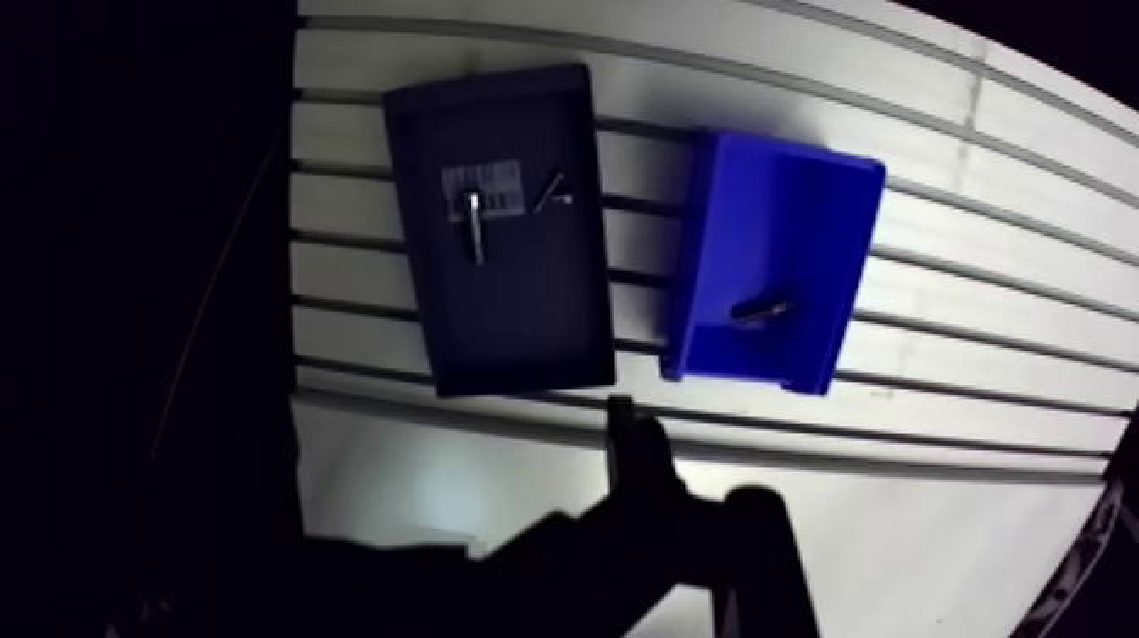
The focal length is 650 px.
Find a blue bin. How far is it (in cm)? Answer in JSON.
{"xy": [780, 212], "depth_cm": 41.3}
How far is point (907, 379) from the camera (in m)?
0.471
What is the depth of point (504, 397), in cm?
48.1
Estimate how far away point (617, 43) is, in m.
0.379
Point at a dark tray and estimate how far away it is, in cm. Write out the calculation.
Position in the image: (488, 131)
Edges: (409, 246), (601, 223)
Size in the image = √((601 − 409)² + (246 − 223)²) = 193 px
Actual size ≈ 12.5 cm
Depth = focal length × actual size ÷ size in the image = 650 × 12.5 ÷ 193 = 42.1 cm
